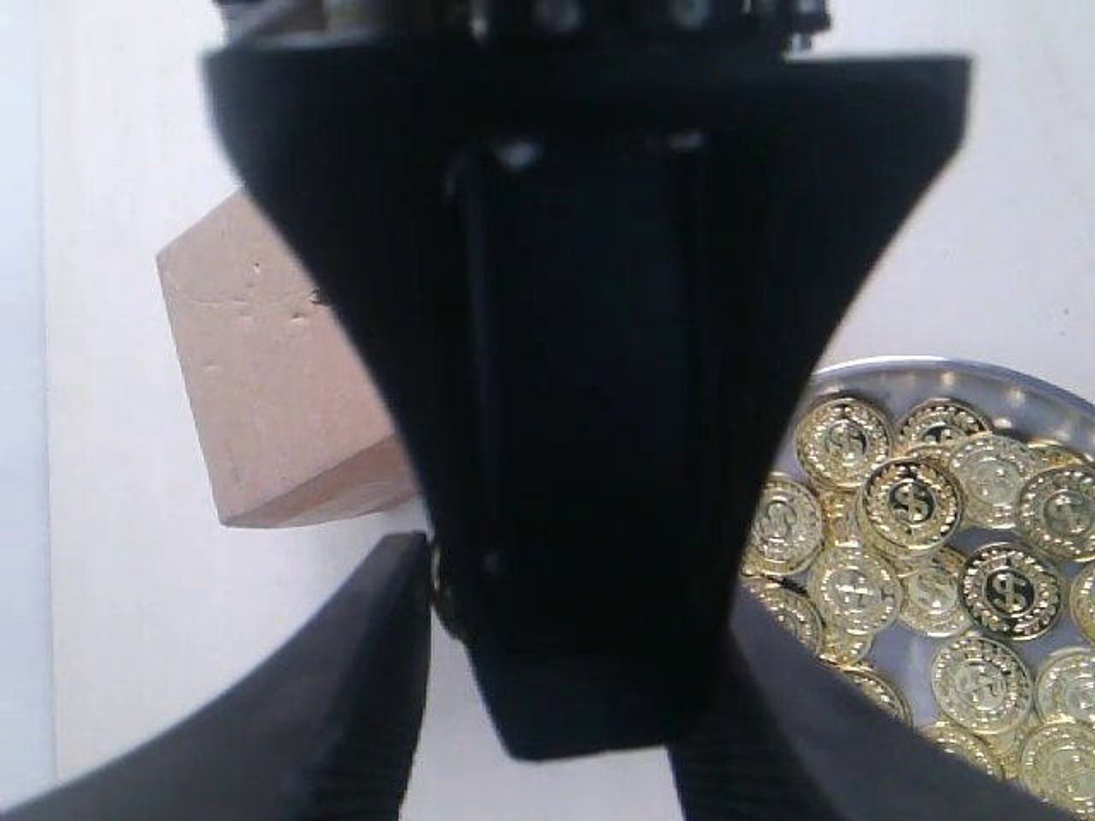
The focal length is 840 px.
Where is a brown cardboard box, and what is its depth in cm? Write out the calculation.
Position in the image: (295, 426)
Edges: (237, 193), (321, 520)
Size in the image = √((321 − 237)² + (520 − 193)²) = 338 px
Real size ≈ 14.8 cm
Depth = focal length × real size ÷ size in the image = 840 × 14.8 ÷ 338 = 36.8 cm
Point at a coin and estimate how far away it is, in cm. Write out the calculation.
Position in the image: (1010, 589)
Edges: (1012, 544), (1012, 638)
Size in the image = 638 − 544 = 94 px
Real size ≈ 3.3 cm
Depth = focal length × real size ÷ size in the image = 840 × 3.3 ÷ 94 = 29.5 cm
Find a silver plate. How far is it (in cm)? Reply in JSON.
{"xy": [1029, 409], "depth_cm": 30.3}
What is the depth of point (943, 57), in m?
0.33
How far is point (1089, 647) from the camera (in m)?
0.29
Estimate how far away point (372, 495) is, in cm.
38.5
